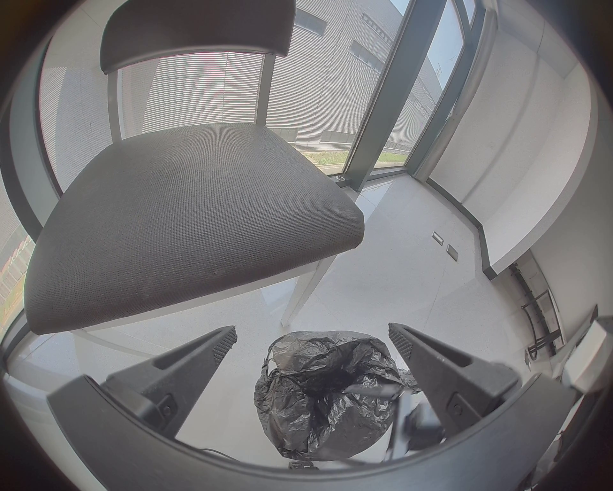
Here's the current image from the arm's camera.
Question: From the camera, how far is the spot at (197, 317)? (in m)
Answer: 0.428 m

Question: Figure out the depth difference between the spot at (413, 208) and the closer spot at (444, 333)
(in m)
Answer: 0.694 m

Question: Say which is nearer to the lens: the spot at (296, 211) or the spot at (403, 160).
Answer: The spot at (296, 211)

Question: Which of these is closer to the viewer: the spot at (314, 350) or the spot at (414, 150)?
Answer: The spot at (314, 350)

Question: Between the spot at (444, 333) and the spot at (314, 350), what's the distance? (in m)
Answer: 0.778 m

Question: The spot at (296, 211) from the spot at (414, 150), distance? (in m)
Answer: 2.494 m

